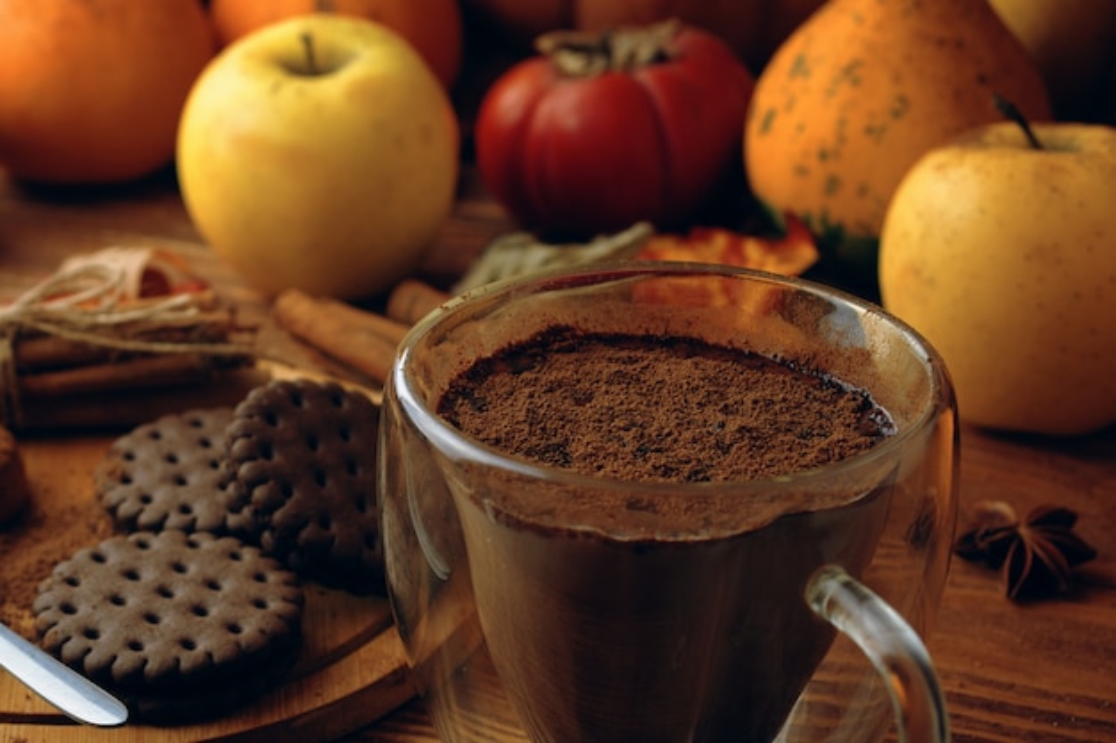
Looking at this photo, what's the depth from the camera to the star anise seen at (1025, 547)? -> About 42.5 cm
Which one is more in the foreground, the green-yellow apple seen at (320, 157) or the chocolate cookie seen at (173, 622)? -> The chocolate cookie
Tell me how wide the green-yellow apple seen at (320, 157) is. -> About 7.5 cm
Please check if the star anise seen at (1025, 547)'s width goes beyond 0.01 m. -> Yes
